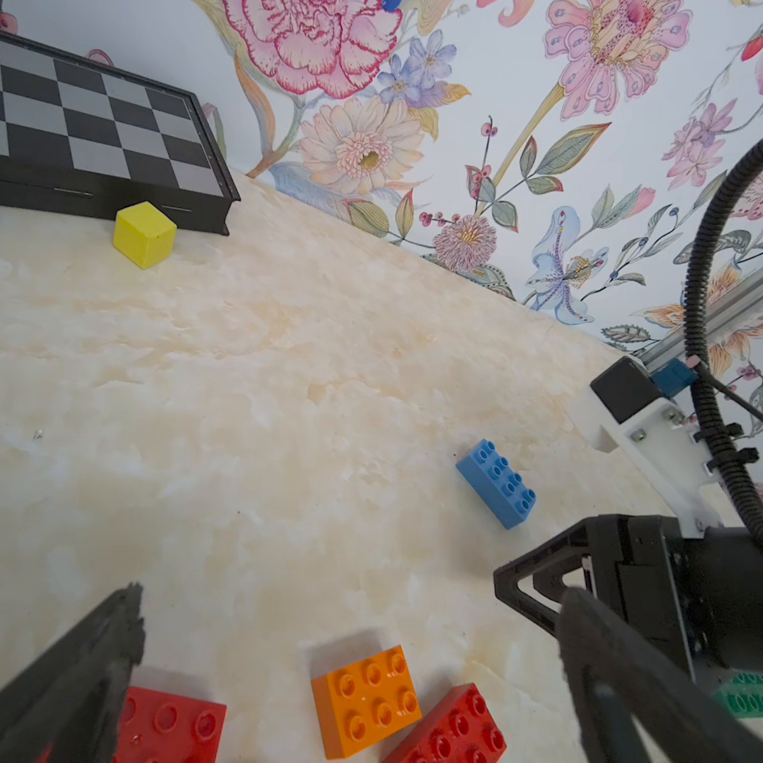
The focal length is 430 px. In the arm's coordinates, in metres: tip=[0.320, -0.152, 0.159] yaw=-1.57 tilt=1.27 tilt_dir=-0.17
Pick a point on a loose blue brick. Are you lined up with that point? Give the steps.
Loose blue brick: at (497, 483)
Where the gripper would land, going straight down: (203, 704)
Offset right in the picture ≈ 0.201 m
Offset up in the picture ≈ 0.149 m
Picture right, in the arm's axes = (cos(yaw), sin(yaw)) = (cos(-1.57), sin(-1.57)) = (0.001, -1.000)
Picture up, in the arm's axes = (-sin(yaw), cos(yaw)) = (1.000, 0.001)
Move = offset right × picture right + offset up × picture up = 0.201 × (0.001, -1.000) + 0.149 × (1.000, 0.001) = (0.149, -0.201) m
Goal = tip + move = (0.320, -0.152) + (0.149, -0.201) = (0.469, -0.353) m
Length of the move = √(0.149² + (-0.201)²) = 0.250 m
Lined up (within 0.02 m)? 0.250 ≥ 0.02, so no
